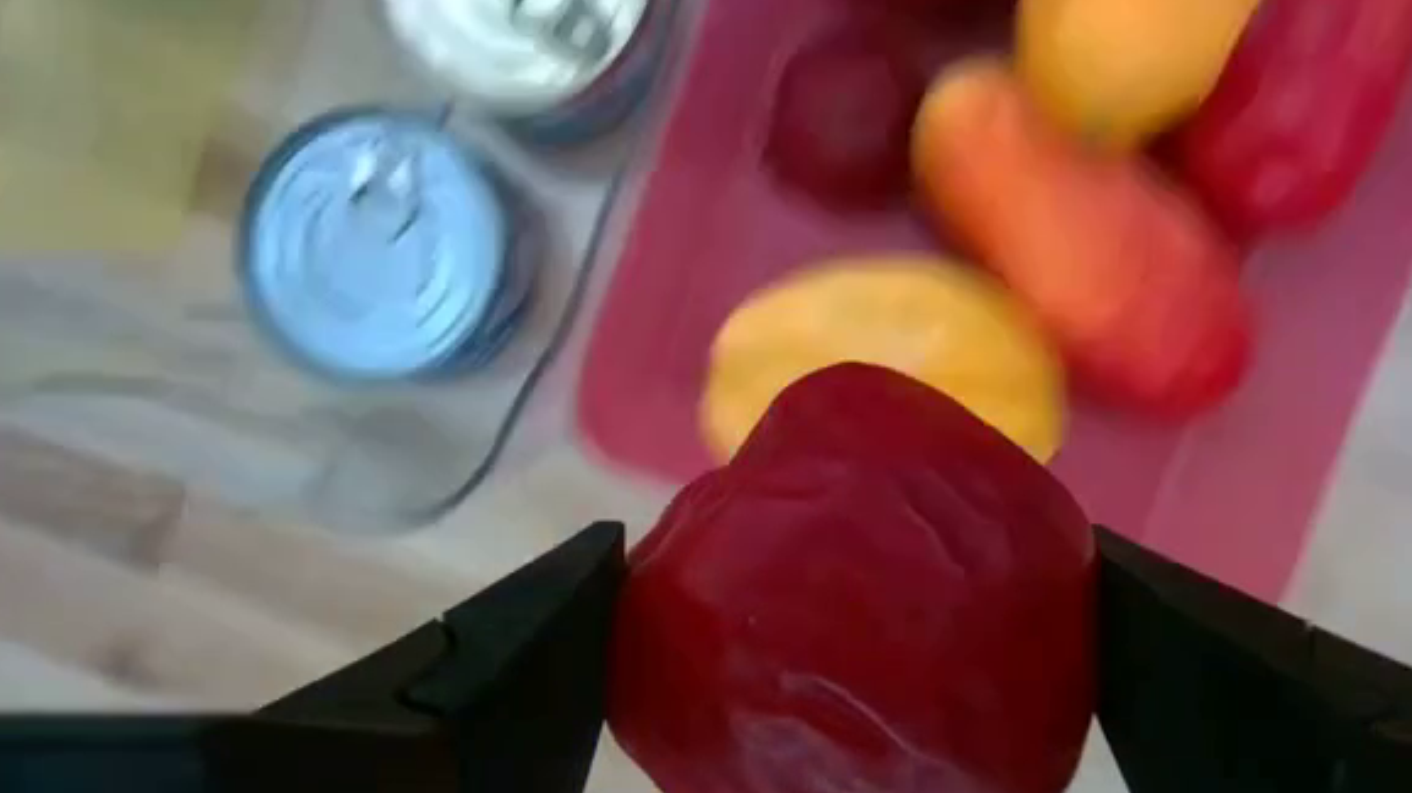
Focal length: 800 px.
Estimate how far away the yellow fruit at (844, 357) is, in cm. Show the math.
Physical span ≈ 9.4 cm
Opposite edges: (713, 356), (1056, 359)
Apparent span = √((1056 - 713)² + (359 - 356)²) = 343 px
Depth = focal length · physical span / apparent span = 800 · 9.4 / 343 = 21.9 cm
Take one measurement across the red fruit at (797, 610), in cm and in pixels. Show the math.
Physical span ≈ 5.2 cm
Opposite edges: (619, 607), (1091, 615)
Apparent span = √((1091 - 619)² + (615 - 607)²) = 472 px
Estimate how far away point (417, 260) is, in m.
0.25
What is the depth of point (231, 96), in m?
0.28
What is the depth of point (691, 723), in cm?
8.2
